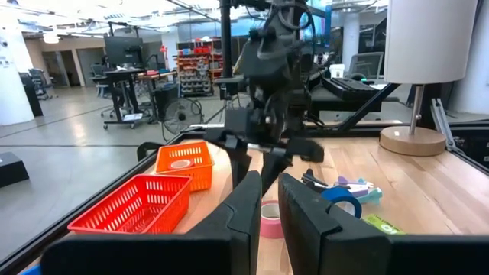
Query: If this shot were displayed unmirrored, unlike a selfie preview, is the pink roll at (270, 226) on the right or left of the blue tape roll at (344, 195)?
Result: Left.
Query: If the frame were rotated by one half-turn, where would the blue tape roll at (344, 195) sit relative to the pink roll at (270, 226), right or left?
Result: Left.
